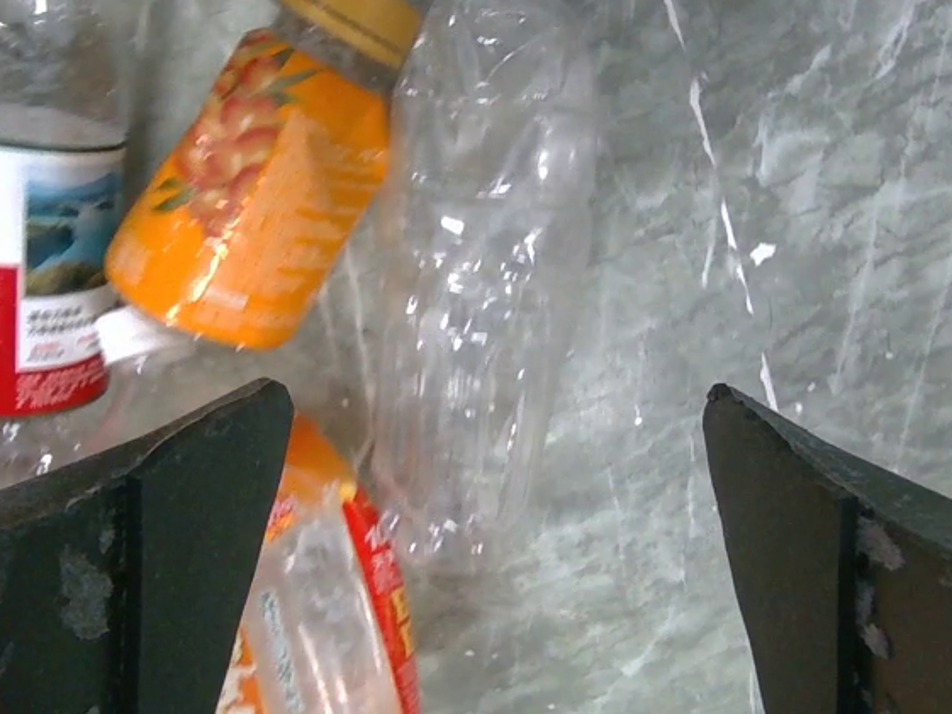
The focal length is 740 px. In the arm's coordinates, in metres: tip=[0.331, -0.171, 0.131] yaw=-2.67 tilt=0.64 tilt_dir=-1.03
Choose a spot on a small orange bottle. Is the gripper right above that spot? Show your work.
Small orange bottle: pixel (228, 243)
Where the gripper would land: (525, 289)
Error right in the picture ≈ -0.080 m
Error up in the picture ≈ 0.021 m
Picture right, in the arm's axes = (cos(yaw), sin(yaw)) = (cos(-2.67), sin(-2.67)) = (-0.891, -0.454)
Picture up, in the arm's axes = (-sin(yaw), cos(yaw)) = (0.454, -0.891)
Move = error right × picture right + error up × picture up = -0.080 × (-0.891, -0.454) + 0.021 × (0.454, -0.891) = (0.081, 0.018) m
Target = tip + move = (0.331, -0.171) + (0.081, 0.018) = (0.412, -0.153) m
Length of the move = √(0.081² + 0.018²) = 0.083 m
Lined up (within 0.02 m)? 0.083 ≥ 0.02, so no
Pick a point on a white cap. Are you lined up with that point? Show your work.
White cap: pixel (133, 336)
Where the gripper would land: (525, 289)
Error right in the picture ≈ -0.126 m
Error up in the picture ≈ -0.013 m
Picture right, in the arm's axes = (cos(yaw), sin(yaw)) = (cos(-2.67), sin(-2.67)) = (-0.891, -0.454)
Picture up, in the arm's axes = (-sin(yaw), cos(yaw)) = (0.454, -0.891)
Move = error right × picture right + error up × picture up = -0.126 × (-0.891, -0.454) + (-0.013) × (0.454, -0.891) = (0.106, 0.069) m
Target = tip + move = (0.331, -0.171) + (0.106, 0.069) = (0.437, -0.102) m
Length of the move = √(0.106² + 0.069²) = 0.126 m
Lined up (within 0.02 m)? 0.126 ≥ 0.02, so no
